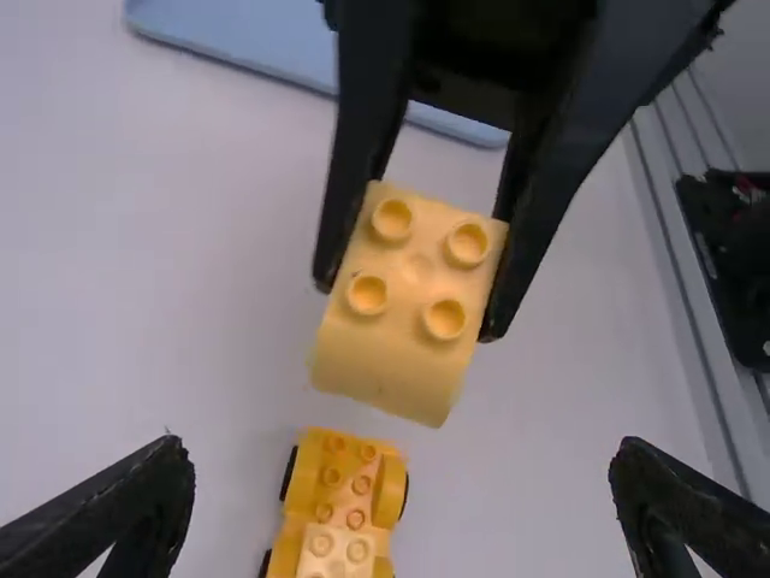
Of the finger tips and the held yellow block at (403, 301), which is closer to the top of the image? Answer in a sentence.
The held yellow block at (403, 301) is closer to the top edge than the finger tips.
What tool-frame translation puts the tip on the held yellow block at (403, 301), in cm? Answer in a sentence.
I can touch the held yellow block at (403, 301) with my fingertips by moving 0.1 centimetres to the right, 3.0 centimetres up and 1.4 centimetres forward.
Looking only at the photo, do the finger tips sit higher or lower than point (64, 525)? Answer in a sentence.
The finger tips are higher in the photo.
